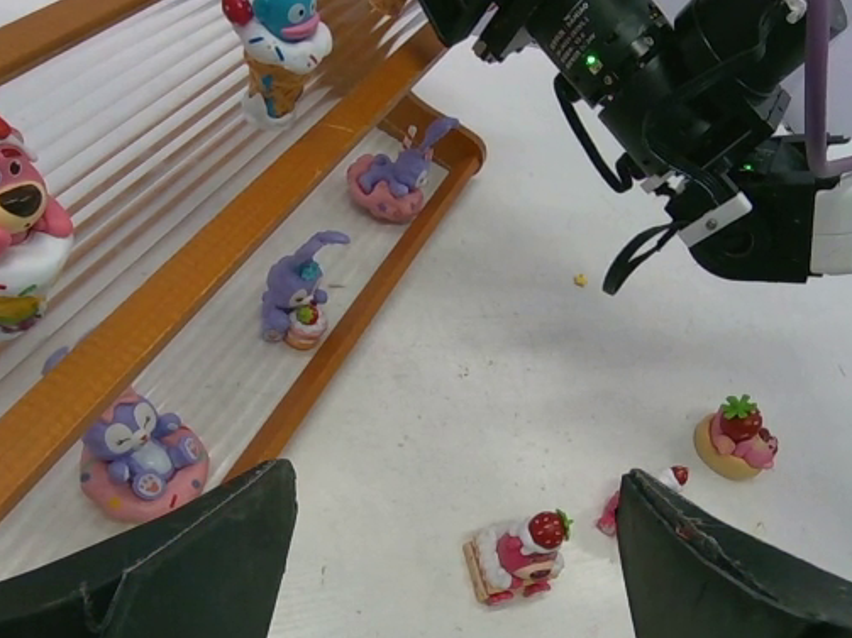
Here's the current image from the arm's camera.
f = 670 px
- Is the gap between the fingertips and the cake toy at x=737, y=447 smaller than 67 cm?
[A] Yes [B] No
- [A]
